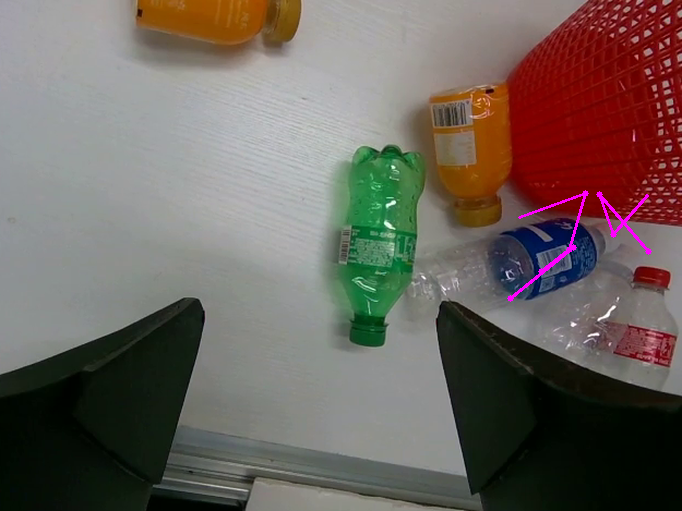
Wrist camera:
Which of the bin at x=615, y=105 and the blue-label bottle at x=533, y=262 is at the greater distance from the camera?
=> blue-label bottle
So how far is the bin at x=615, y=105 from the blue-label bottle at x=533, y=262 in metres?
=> 0.130
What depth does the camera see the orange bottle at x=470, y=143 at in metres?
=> 0.337
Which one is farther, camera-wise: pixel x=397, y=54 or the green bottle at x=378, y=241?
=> pixel x=397, y=54
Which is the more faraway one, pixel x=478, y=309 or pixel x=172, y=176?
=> pixel x=478, y=309
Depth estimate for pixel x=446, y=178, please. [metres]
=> 0.364
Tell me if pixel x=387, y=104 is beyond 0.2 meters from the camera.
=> yes
